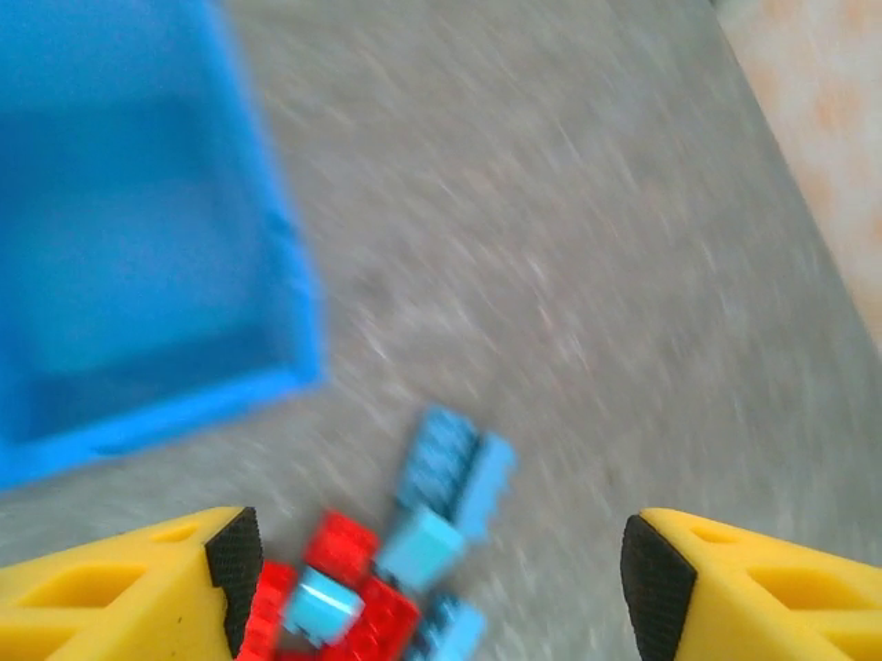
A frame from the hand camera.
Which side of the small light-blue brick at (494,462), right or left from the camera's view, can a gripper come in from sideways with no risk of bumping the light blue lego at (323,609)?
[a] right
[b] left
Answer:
a
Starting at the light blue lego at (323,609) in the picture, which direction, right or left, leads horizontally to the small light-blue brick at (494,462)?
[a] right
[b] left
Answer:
a
